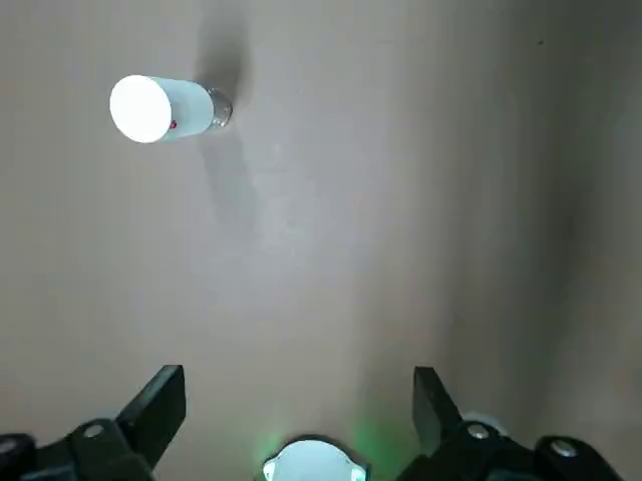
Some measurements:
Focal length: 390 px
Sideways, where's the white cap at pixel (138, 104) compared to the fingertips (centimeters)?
16.5 centimetres to the left
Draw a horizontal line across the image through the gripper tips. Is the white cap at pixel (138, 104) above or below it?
above
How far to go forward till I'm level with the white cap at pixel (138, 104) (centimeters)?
21.8 centimetres
